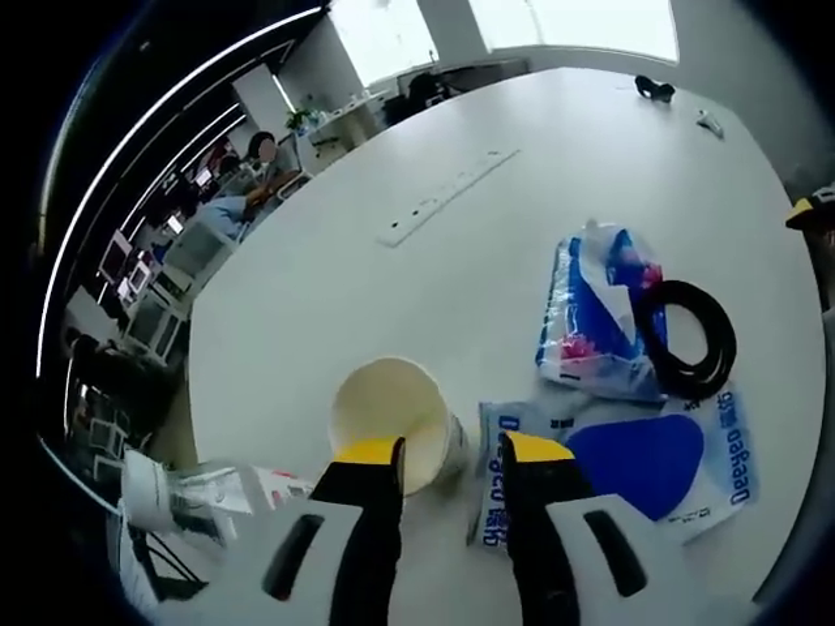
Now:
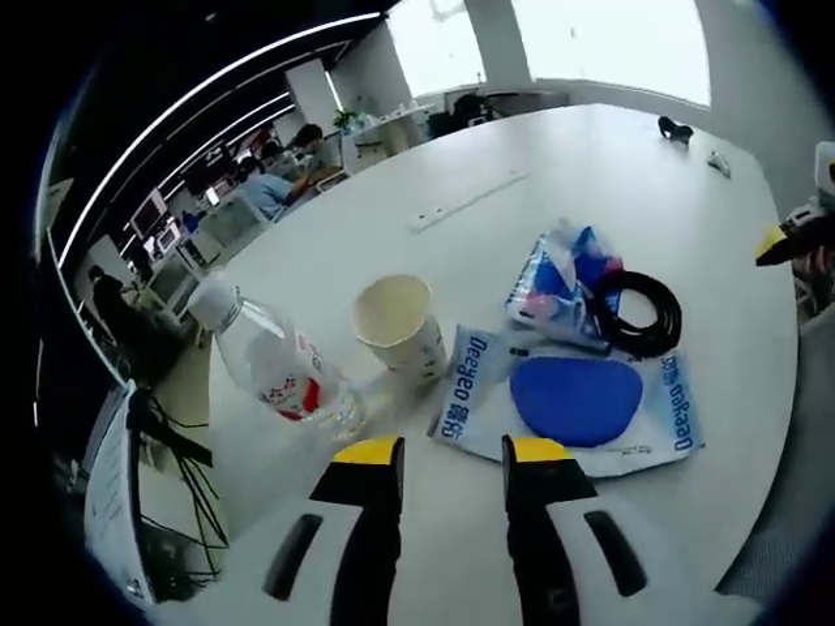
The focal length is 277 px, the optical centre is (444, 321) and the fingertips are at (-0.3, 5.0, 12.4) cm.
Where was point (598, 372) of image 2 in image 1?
[655, 432]
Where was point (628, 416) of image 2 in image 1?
[689, 478]
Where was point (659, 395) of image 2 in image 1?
[717, 444]
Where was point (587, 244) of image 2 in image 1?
[622, 251]
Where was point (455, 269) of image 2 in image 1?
[452, 298]
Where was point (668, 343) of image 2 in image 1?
[723, 375]
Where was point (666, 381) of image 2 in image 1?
[723, 423]
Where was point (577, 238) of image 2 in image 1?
[611, 245]
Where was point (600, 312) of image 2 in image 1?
[654, 353]
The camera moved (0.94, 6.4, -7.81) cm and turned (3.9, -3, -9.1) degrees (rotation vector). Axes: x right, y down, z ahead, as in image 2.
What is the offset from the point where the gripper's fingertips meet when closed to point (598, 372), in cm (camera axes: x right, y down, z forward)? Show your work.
In image 1: (655, 432)
Lens distortion: too large to triangulate
Depth by eye: about 19.6 cm
Right of the camera: about 12.4 cm
Down from the camera: about 4.1 cm
From the fingertips = (right, down, depth) - fingertips = (12.4, 4.1, 19.6) - (-0.3, 5.0, 12.4) = (12.7, -0.9, 7.2) cm
Would closing now pinch that exact spot? no
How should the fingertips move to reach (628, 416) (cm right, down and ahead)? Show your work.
In image 1: (689, 478)
Lens distortion: too large to triangulate
Depth by eye: about 16.5 cm
Right of the camera: about 13.8 cm
Down from the camera: about 7.1 cm
From the fingertips = (right, down, depth) - fingertips = (13.8, 7.1, 16.5) - (-0.3, 5.0, 12.4) = (14.1, 2.1, 4.1) cm
Would closing now pinch that exact spot? no
